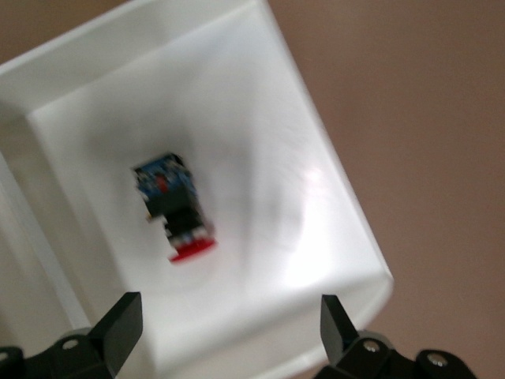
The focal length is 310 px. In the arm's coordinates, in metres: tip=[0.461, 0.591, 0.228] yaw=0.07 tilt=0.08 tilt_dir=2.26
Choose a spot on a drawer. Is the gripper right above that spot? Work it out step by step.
Drawer: at (315, 159)
Where the gripper would land: (246, 255)
Offset right in the picture ~ 0.059 m
Offset up in the picture ~ 0.081 m
Picture right, in the arm's axes = (cos(yaw), sin(yaw)) = (cos(0.07), sin(0.07)) = (0.998, 0.070)
Picture up, in the arm's axes = (-sin(yaw), cos(yaw)) = (-0.070, 0.998)
Move = offset right * picture right + offset up * picture up = 0.059 * (0.998, 0.070) + 0.081 * (-0.070, 0.998) = (0.053, 0.085) m
Goal = tip + move = (0.461, 0.591) + (0.053, 0.085) = (0.514, 0.676) m
Distance to move = sqrt(0.053**2 + 0.085**2) = 0.100 m
Lined up (within 0.02 m)? 0.100 >= 0.02, so no
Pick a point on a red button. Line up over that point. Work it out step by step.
Red button: at (176, 215)
Where the gripper would land: (246, 255)
Offset right in the picture ~ -0.052 m
Offset up in the picture ~ 0.039 m
Picture right, in the arm's axes = (cos(yaw), sin(yaw)) = (cos(0.07), sin(0.07)) = (0.998, 0.070)
Picture up, in the arm's axes = (-sin(yaw), cos(yaw)) = (-0.070, 0.998)
Move = offset right * picture right + offset up * picture up = -0.052 * (0.998, 0.070) + 0.039 * (-0.070, 0.998) = (-0.055, 0.035) m
Goal = tip + move = (0.461, 0.591) + (-0.055, 0.035) = (0.406, 0.626) m
Distance to move = sqrt((-0.055)**2 + 0.035**2) = 0.065 m
Lined up already (within 0.02 m)? 0.065 >= 0.02, so no
